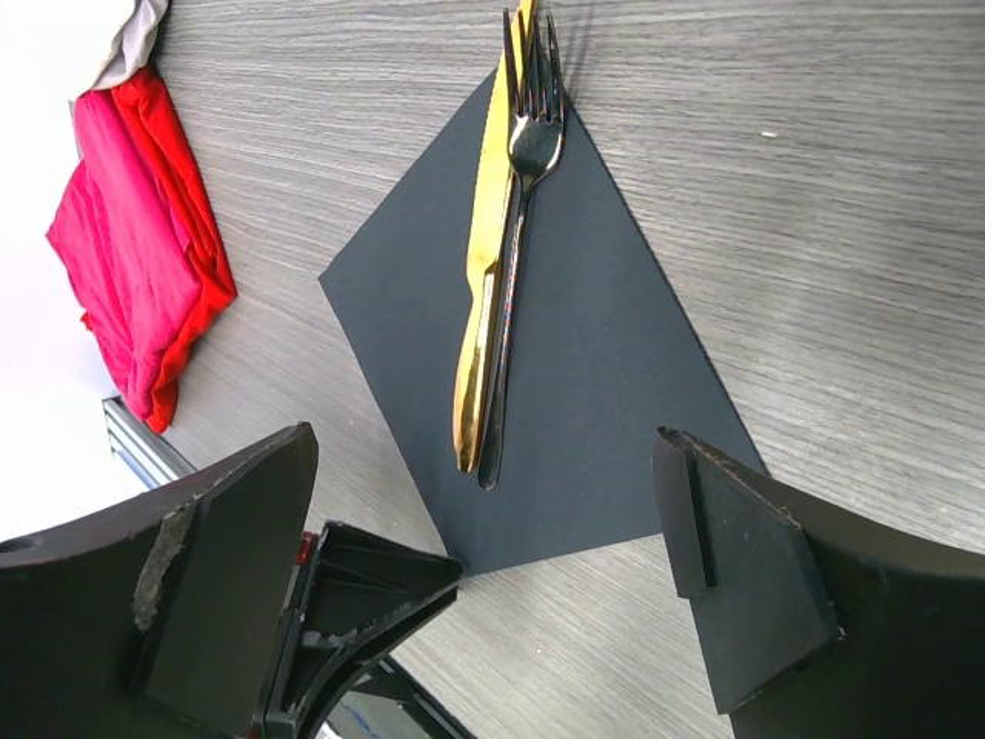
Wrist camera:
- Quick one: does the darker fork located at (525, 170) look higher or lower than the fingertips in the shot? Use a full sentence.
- In the shot, the darker fork located at (525, 170) appears higher than the fingertips.
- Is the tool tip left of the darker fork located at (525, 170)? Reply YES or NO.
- YES
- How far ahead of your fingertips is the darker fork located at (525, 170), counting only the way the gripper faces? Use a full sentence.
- The fingertips would draw level with the darker fork located at (525, 170) after a forward move of 5.3 inches.
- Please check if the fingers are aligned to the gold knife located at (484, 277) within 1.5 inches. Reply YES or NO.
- NO
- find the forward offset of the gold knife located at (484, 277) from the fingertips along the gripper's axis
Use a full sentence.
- Ignoring sideways offset, the gold knife located at (484, 277) is ahead of the fingertips along the approach axis by 4.8 inches.
